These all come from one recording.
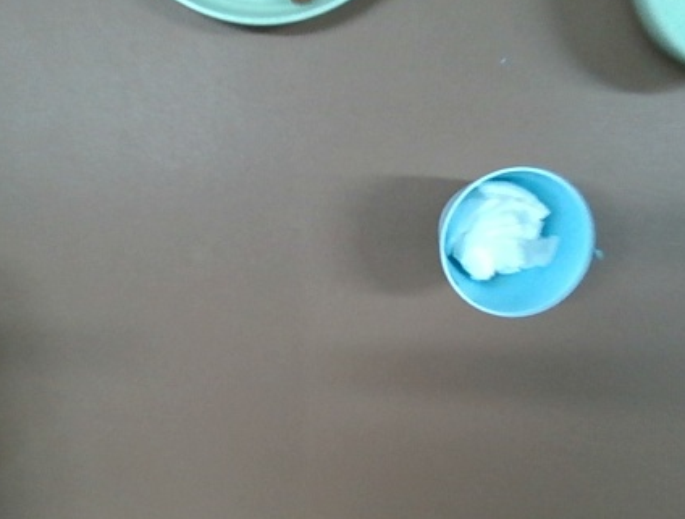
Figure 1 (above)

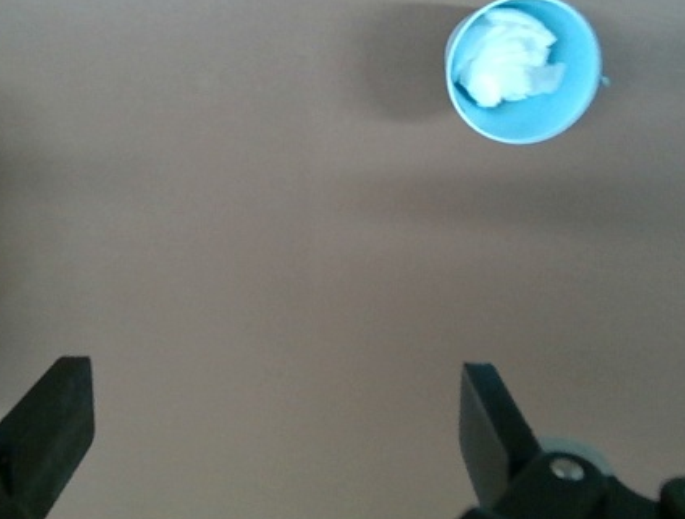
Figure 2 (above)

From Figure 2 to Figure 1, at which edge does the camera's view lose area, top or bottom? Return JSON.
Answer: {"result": "bottom"}
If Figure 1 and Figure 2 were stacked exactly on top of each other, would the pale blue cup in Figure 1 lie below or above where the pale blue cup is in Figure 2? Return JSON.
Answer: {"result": "below"}
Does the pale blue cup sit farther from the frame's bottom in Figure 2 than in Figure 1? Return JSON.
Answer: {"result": "yes"}
